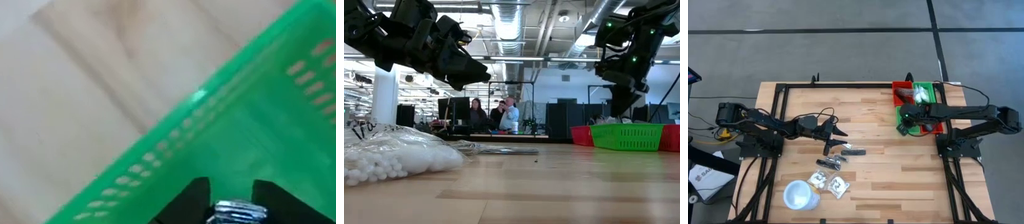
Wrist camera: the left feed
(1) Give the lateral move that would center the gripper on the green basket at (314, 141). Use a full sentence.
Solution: Seen from the wrist camera, the green basket at (314, 141) is offset from the fingertips by 5.4 cm right.
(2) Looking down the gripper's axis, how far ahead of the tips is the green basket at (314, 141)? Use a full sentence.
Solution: Counting only the direction the gripper points, the green basket at (314, 141) is ahead of the jaw tips by 8.0 cm.
